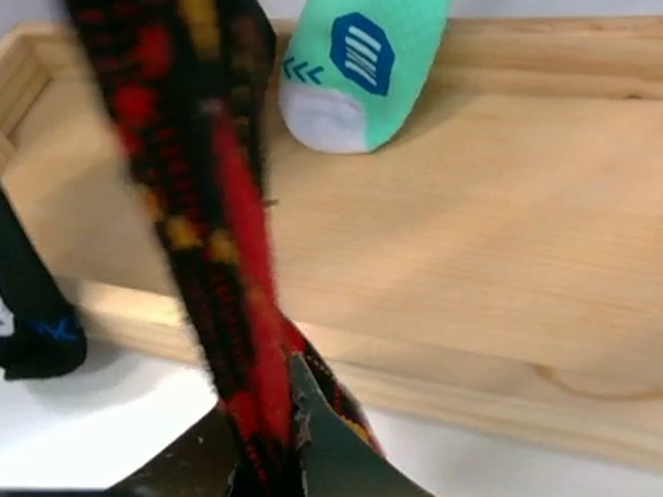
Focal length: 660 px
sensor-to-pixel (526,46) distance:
395 millimeters
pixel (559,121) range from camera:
403 millimeters
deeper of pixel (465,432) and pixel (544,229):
pixel (544,229)
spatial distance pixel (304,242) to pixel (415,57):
125 millimeters
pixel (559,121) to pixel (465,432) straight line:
200 millimeters
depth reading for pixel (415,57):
390 millimeters
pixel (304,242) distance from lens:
392 millimeters
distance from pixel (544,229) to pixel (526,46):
113 millimeters
